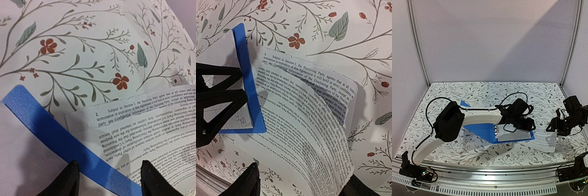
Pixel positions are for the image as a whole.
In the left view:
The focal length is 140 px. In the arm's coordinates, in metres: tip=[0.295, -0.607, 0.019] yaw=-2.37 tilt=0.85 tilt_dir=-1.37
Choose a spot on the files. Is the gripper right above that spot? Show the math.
Files: at (163, 130)
Where the gripper would land: (99, 163)
Gap right in the picture ≈ 0.074 m
Gap up in the picture ≈ 0.026 m
Picture right, in the arm's axes = (cos(yaw), sin(yaw)) = (cos(-2.37), sin(-2.37)) = (-0.717, -0.697)
Picture up, in the arm's axes = (-sin(yaw), cos(yaw)) = (0.697, -0.717)
Move = gap right · picture right + gap up · picture up = 0.074 · (-0.717, -0.697) + 0.026 · (0.697, -0.717) = (-0.035, -0.070) m
New position = tip + move = (0.295, -0.607) + (-0.035, -0.070) = (0.260, -0.677) m
Distance to move = √((-0.035)² + (-0.070)²) = 0.078 m
Lined up (within 0.02 m)? 0.078 ≥ 0.02, so no
